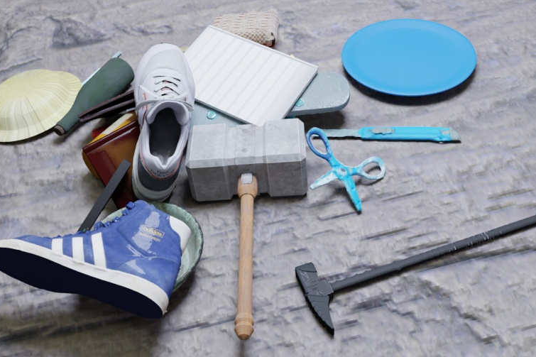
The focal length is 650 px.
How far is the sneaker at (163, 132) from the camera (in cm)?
89.1
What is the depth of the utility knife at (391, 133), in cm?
98.7
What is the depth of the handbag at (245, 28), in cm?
117.7
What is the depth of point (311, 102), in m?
0.991
